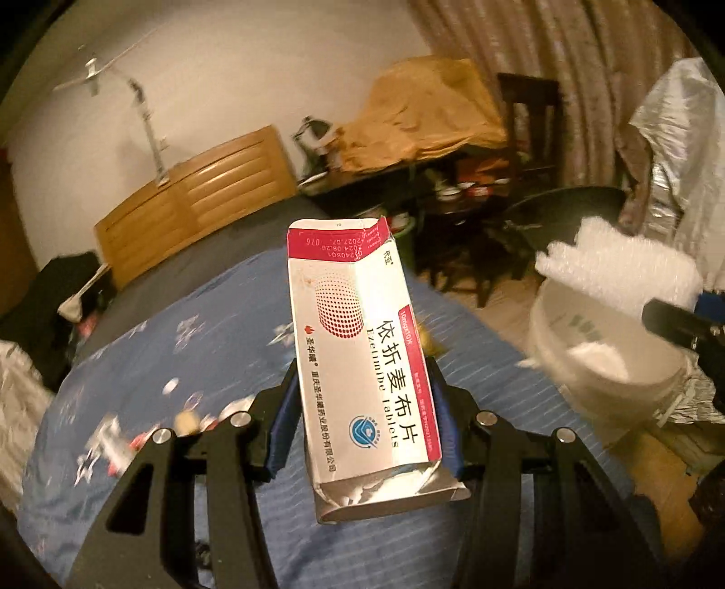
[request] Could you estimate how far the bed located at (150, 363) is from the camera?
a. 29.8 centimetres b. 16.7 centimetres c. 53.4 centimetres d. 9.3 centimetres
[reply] c
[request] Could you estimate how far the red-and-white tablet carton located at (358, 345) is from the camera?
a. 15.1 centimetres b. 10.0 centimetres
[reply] b
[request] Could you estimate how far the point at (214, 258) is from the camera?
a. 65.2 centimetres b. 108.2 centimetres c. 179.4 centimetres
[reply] b
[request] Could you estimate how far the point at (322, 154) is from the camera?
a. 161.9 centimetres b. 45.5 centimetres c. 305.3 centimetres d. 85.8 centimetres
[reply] a
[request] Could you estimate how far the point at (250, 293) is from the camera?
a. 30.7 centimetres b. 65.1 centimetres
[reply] b
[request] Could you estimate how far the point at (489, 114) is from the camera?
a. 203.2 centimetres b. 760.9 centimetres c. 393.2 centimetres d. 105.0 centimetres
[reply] d
